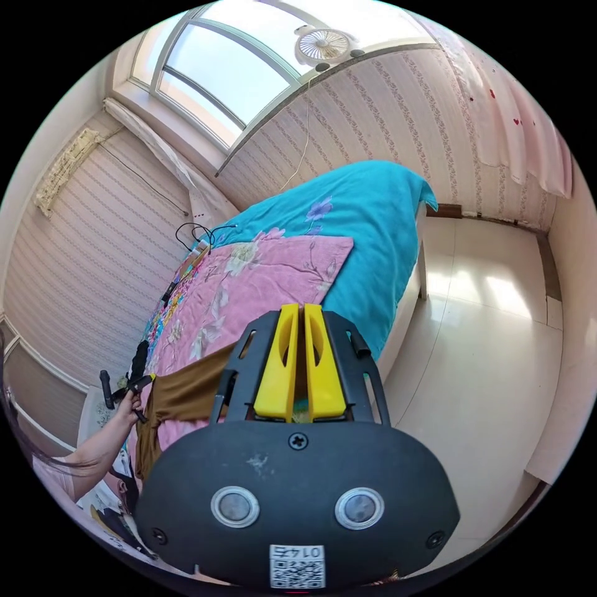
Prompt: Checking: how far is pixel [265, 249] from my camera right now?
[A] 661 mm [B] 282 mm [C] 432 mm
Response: C

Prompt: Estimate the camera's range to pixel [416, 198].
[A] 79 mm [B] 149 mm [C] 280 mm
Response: C

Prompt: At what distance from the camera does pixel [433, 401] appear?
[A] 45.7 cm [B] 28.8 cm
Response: A

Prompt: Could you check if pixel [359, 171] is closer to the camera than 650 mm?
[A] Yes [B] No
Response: A

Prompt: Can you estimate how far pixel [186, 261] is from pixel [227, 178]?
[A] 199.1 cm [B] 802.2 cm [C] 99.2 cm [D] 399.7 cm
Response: C

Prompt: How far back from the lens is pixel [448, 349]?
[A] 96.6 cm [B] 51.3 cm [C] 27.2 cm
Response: B

